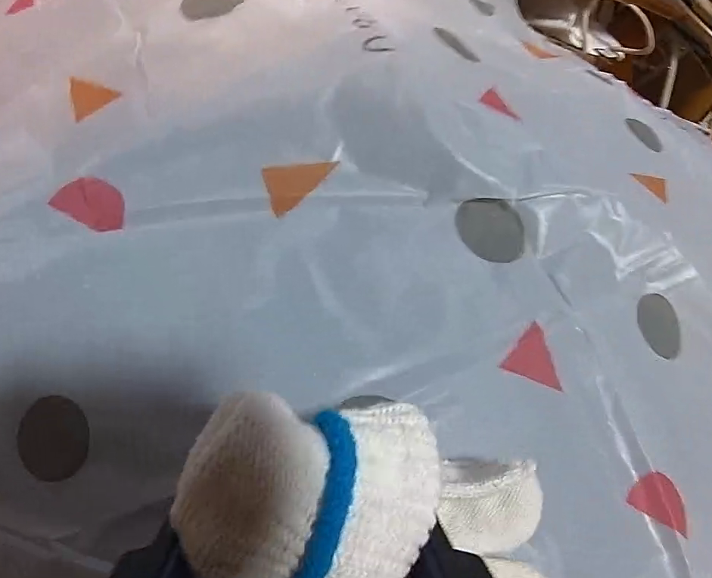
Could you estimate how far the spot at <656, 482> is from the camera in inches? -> 5.7 inches.
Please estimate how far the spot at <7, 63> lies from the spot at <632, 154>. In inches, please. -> 14.3 inches.
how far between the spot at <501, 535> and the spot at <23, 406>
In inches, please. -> 6.1 inches.
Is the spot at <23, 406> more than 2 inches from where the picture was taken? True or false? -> True.
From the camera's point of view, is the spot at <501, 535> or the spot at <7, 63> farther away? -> The spot at <7, 63>.
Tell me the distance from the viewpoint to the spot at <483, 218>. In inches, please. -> 7.2 inches.
